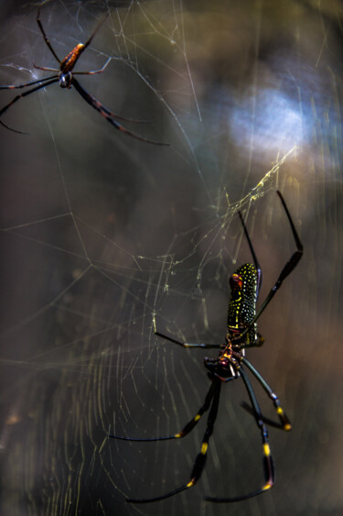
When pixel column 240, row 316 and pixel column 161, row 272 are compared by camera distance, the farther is pixel column 161, row 272.
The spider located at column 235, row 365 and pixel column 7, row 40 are 0.160m apart.
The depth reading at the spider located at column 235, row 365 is 0.153m.
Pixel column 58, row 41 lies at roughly 0.203m from the camera.
